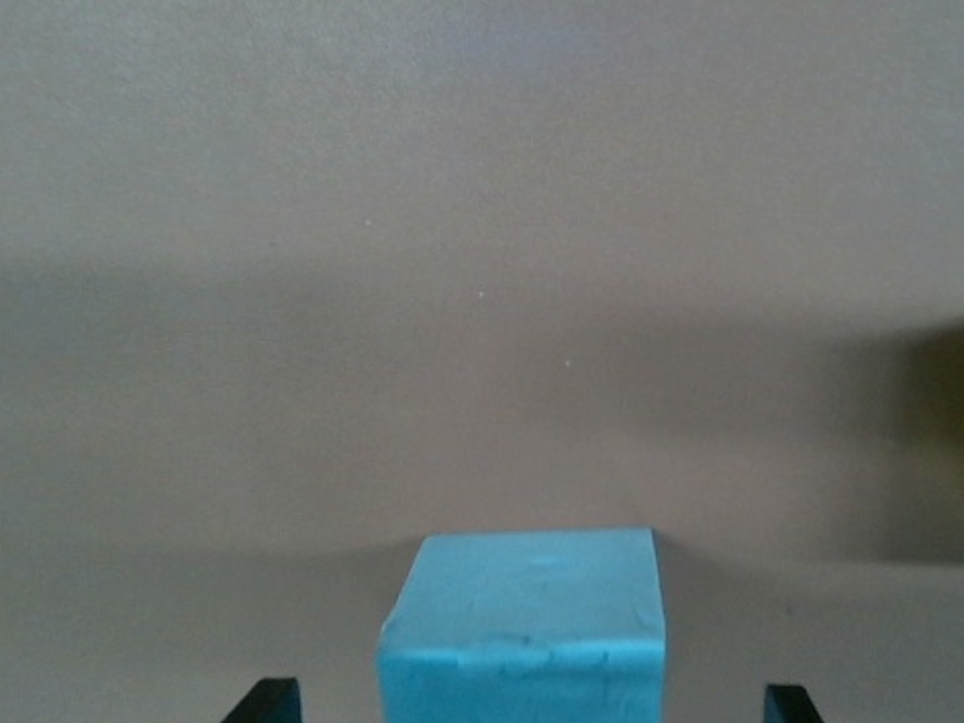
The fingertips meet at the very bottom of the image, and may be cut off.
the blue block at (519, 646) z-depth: 0.17 meters
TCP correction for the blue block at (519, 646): 0.00 meters to the left, then 0.01 meters up
